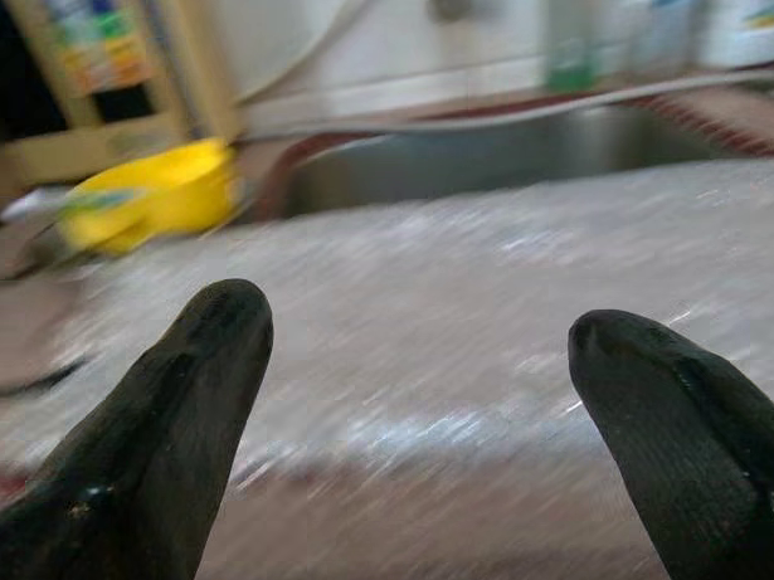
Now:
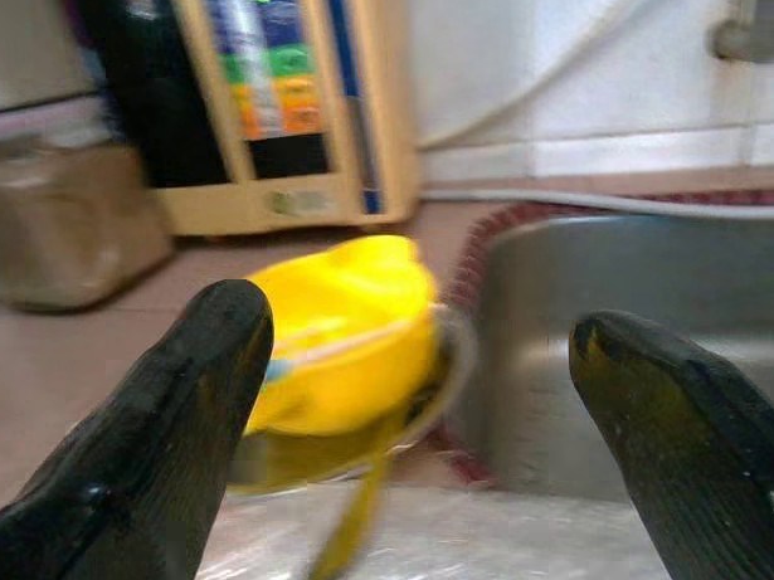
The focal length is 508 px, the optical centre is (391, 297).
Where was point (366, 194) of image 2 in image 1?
[190, 131]
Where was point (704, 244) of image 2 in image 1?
[445, 150]
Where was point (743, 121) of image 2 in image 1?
[465, 64]
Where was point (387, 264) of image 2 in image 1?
[199, 160]
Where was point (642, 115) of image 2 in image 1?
[398, 63]
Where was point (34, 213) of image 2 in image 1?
out of view
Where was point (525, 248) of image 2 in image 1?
[324, 167]
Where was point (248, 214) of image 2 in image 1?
[95, 157]
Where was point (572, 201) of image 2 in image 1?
[353, 129]
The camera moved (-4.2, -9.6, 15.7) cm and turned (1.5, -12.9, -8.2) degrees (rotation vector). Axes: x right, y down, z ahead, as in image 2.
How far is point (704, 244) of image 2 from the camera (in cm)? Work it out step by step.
Match in image 1: (445, 150)
Lens distortion: small
With the camera's turn undone = (445, 150) rotated by (-1.5, 12.9, 8.2) degrees = (585, 175)
Disparity in x = 585 - 704 = -119 px
Pixels from centre = 585 - 391 = 194 px
Depth = (focal length × move right - pixels from centre × move ahead) / disparity = (508 × (-4.2) - 194 × 15.7) / (-119) = (-2133.6 - 3045.8) / (-119) = -5179.4 / (-119) = 43.5 cm
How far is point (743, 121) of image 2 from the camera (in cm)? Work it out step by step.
Match in image 1: (465, 64)
Lens distortion: small
With the camera's turn undone = (465, 64) rotated by (-1.5, 12.9, 8.2) degrees = (620, 87)
Disparity in x = 620 - 743 = -123 px
Pixels from centre = 620 - 391 = 229 px
Depth = (focal length × move right - pixels from centre × move ahead) / disparity = (508 × (-4.2) - 229 × 15.7) / (-123) = (-2133.6 - 3595.3) / (-123) = -5728.9 / (-123) = 46.6 cm
